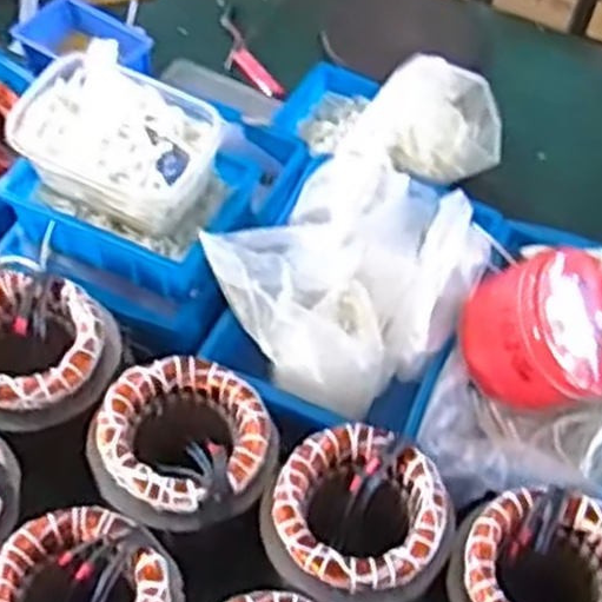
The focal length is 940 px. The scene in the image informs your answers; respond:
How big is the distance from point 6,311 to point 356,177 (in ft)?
1.112

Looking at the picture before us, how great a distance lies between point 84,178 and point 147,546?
0.325 m

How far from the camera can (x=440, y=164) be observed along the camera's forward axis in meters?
0.965

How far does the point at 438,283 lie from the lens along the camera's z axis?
819 millimetres

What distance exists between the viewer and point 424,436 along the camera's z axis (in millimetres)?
778

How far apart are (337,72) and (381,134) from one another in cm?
16.3

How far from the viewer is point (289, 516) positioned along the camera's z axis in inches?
27.56

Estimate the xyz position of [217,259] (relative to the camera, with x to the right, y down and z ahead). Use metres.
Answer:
(-0.069, -0.032, 0.792)

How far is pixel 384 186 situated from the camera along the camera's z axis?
0.899 m

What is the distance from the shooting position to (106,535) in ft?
2.248

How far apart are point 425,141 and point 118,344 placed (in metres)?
0.376

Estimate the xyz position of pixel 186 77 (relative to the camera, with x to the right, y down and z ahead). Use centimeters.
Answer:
(-13.8, -26.8, 117.8)

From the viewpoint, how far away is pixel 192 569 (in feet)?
2.297

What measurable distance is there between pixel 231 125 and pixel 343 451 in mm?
415

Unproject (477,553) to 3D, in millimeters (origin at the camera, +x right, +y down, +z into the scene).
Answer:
(133, 189, 687)

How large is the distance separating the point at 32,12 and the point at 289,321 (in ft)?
2.317

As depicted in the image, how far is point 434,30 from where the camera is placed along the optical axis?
1.263 meters
